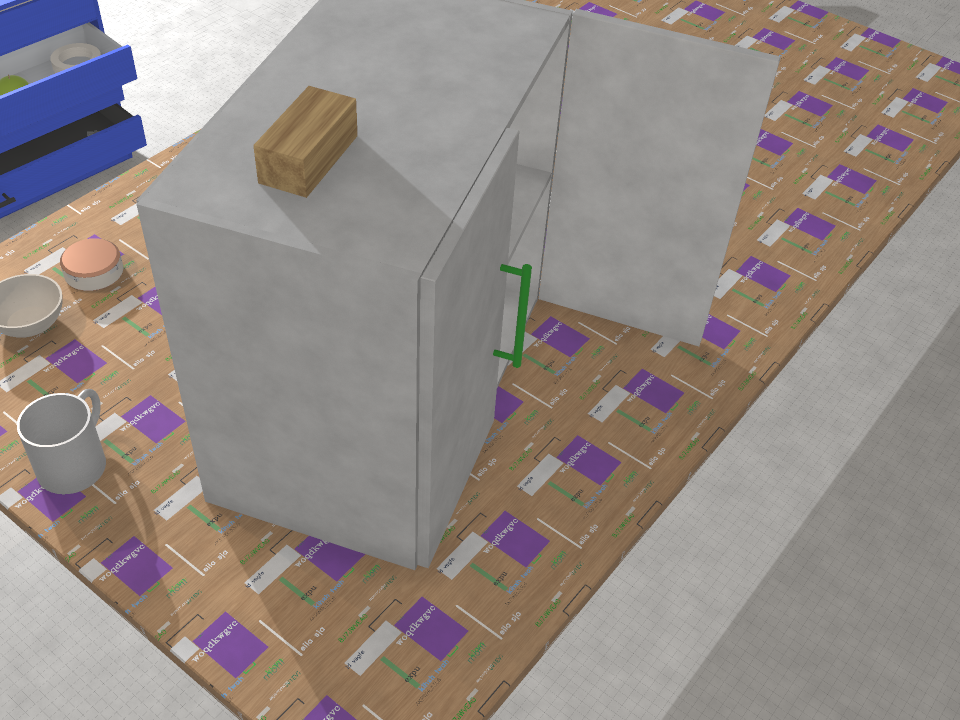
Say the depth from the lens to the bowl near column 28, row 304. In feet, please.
approx. 5.1 feet
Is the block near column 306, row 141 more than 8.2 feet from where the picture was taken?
no
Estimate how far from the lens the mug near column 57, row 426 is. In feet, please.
approx. 4.5 feet
